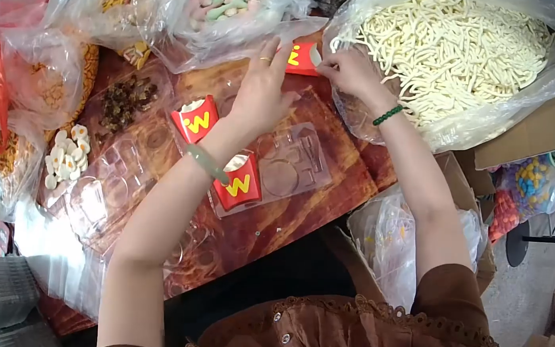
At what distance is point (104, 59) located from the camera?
0.416 meters

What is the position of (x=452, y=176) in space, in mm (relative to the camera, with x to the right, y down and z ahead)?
(586, 2, 665)

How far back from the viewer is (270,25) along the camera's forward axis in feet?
1.374

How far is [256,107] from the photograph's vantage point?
0.283 m

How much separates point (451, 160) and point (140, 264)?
0.855 metres

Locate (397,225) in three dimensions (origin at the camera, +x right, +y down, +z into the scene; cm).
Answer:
(36.0, 15.4, 65.7)

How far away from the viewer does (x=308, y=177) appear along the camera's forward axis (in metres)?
0.399

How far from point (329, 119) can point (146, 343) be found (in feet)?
1.425

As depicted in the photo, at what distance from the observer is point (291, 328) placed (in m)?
0.213

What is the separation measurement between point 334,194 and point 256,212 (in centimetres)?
13.8

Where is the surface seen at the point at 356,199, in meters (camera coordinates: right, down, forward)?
(0.141, 0.045, 0.415)

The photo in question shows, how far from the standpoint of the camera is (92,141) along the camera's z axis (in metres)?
0.391

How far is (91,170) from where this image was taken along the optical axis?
0.374 meters

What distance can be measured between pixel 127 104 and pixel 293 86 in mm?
329

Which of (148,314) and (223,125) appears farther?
(223,125)

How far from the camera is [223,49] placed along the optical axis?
0.392 metres

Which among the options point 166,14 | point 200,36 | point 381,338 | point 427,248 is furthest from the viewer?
point 200,36

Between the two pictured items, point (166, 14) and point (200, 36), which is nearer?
point (166, 14)

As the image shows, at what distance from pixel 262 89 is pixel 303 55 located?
0.193 m

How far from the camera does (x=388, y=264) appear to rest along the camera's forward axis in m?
0.645

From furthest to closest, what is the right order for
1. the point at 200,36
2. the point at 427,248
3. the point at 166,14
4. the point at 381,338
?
the point at 200,36 > the point at 166,14 > the point at 427,248 > the point at 381,338

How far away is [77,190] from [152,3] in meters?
0.385
